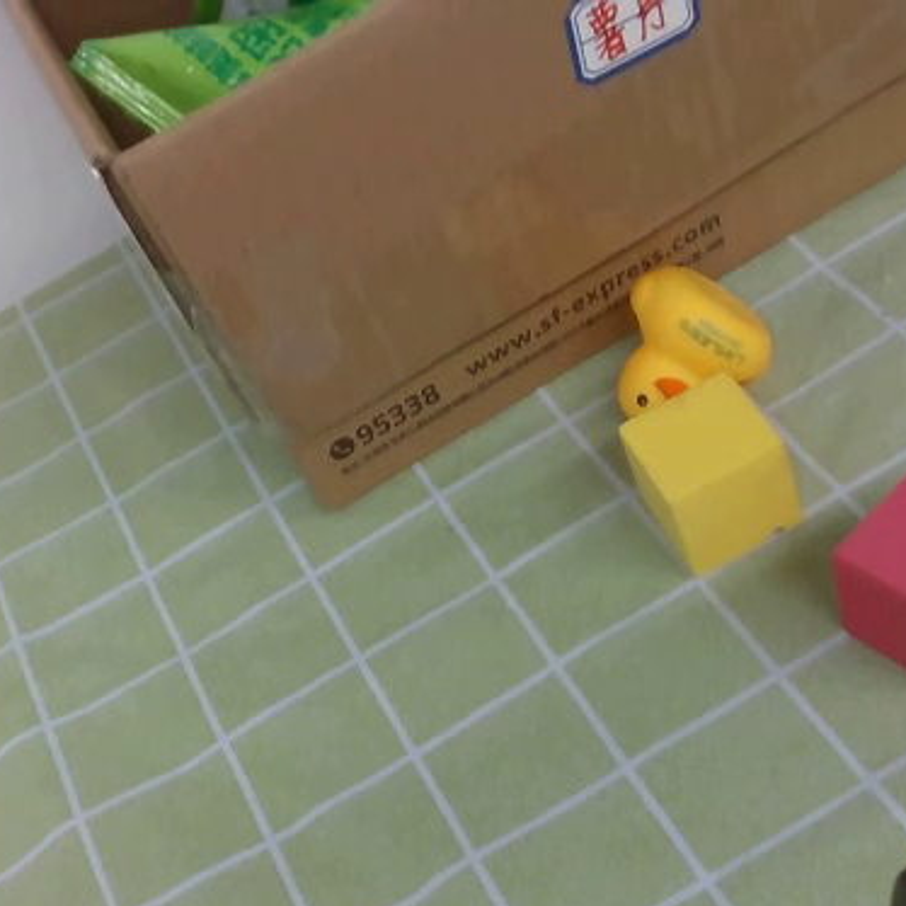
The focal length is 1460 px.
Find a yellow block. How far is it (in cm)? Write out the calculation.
Location: (708, 459)
Opposite edges: (674, 400), (755, 546)
Apparent size = √((755 − 674)² + (546 − 400)²) = 167 px
Actual size ≈ 5.0 cm
Distance = focal length × actual size ÷ apparent size = 1460 × 5.0 ÷ 167 = 43.7 cm
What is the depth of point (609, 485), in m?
0.472
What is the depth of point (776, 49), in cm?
43.8
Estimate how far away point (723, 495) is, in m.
0.419
